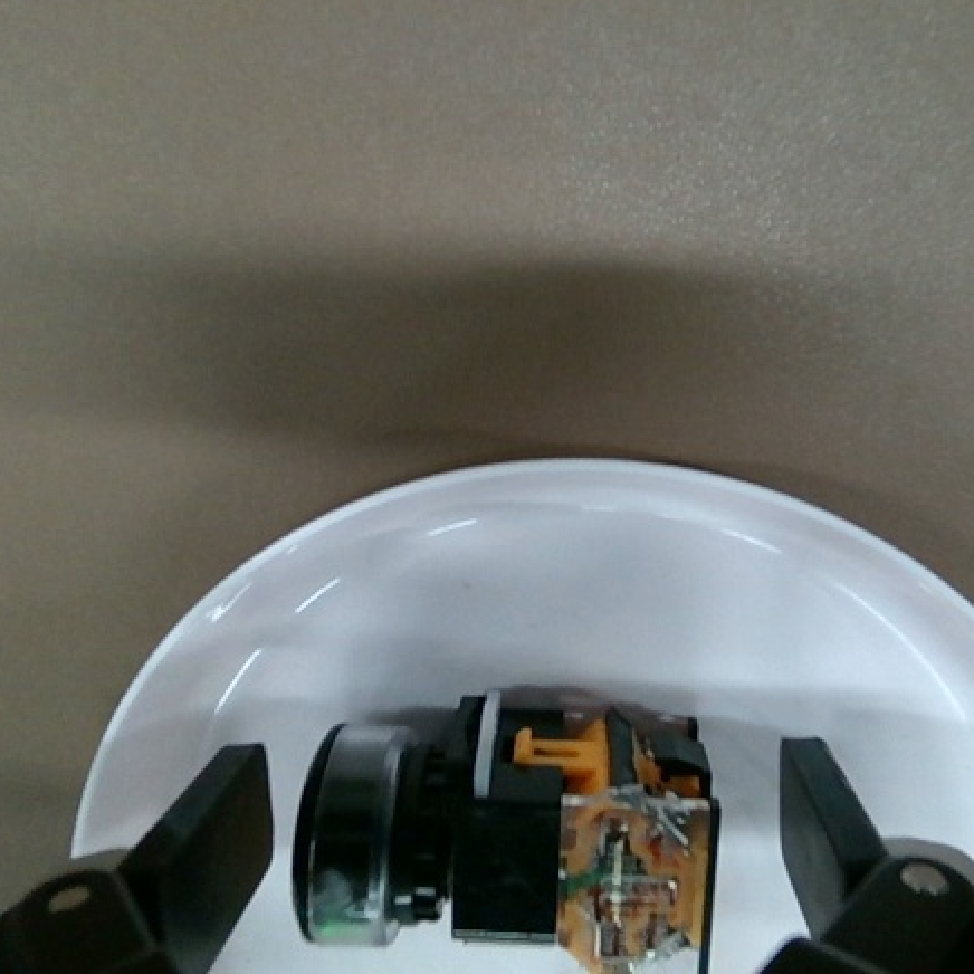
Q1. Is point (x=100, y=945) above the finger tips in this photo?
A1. no

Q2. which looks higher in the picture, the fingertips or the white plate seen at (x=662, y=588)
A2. the white plate seen at (x=662, y=588)

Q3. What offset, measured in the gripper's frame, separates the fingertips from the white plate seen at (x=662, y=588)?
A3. 0.025 m to the right, then 0.035 m up, then 0.008 m back

